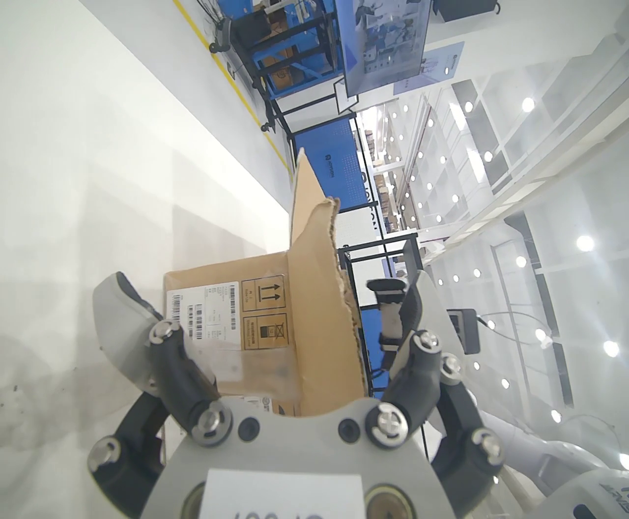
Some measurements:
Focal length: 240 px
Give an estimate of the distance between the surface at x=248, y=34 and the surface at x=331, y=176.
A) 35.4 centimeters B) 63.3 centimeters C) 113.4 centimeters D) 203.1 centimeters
D)
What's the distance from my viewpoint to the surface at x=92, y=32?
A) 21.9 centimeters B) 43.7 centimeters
A)
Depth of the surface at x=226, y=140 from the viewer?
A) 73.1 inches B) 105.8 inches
A)
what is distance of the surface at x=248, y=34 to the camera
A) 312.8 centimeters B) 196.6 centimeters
B)
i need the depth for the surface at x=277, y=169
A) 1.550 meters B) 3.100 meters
B)
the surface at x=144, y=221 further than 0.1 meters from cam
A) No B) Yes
B)
